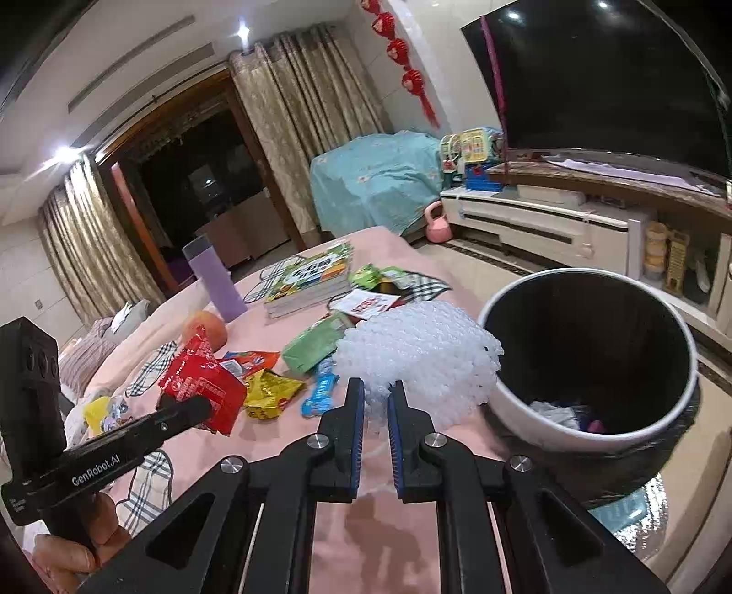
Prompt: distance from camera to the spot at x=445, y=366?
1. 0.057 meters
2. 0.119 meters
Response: 2

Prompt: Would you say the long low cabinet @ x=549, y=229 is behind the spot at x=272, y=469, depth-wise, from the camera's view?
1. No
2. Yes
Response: 2

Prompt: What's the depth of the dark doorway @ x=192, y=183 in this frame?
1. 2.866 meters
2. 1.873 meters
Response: 1

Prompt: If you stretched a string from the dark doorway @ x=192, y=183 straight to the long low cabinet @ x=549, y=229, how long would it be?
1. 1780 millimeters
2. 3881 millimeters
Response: 2

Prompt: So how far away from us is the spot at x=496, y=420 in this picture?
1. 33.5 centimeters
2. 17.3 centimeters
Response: 2

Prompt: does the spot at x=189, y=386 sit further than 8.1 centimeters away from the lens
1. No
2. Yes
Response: 2

